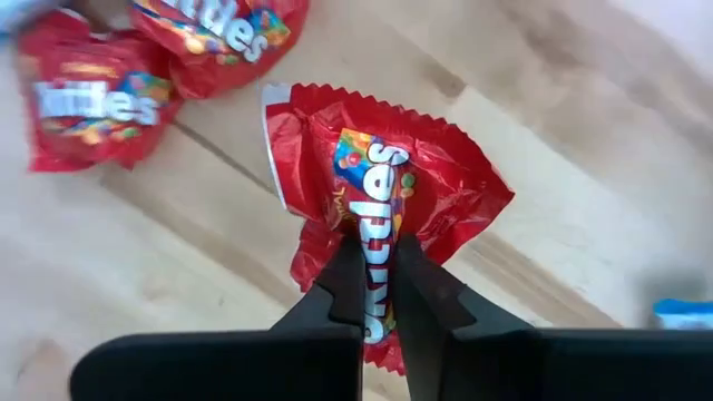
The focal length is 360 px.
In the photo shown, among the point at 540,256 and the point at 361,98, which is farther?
the point at 540,256

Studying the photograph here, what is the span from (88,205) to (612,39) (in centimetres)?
23.9

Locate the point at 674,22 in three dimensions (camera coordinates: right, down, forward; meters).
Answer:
(0.127, -0.069, 0.142)

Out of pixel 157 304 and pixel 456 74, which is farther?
pixel 157 304

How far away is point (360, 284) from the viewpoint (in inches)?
3.00

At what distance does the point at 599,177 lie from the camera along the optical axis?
0.156 meters

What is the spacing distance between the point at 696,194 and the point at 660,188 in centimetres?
1.6

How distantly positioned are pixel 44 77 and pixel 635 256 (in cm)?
25.8

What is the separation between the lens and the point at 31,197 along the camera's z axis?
0.552 ft

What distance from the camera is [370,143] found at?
96 mm

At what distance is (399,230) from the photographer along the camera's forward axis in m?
0.103

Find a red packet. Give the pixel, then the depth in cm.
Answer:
[383,201], 9.6 cm

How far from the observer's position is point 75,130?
137 millimetres

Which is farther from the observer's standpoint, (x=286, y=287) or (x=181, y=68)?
(x=286, y=287)

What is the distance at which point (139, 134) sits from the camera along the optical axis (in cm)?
14.2

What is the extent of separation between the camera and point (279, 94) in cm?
9.5

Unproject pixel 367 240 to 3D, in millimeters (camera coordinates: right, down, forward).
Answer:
(3, 11, 97)

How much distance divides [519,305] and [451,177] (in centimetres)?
10.3
